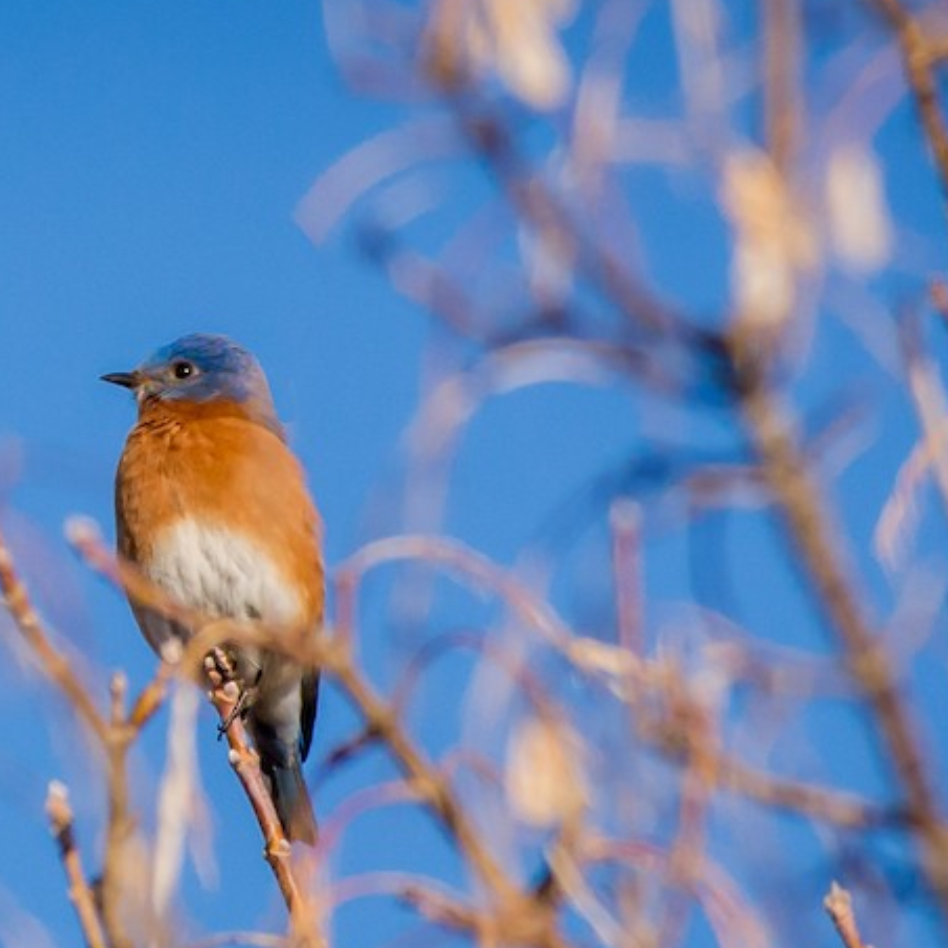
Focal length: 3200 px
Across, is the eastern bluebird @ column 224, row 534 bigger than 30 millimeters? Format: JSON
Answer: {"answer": true}
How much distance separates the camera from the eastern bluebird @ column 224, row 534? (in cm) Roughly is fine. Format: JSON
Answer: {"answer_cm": 89}
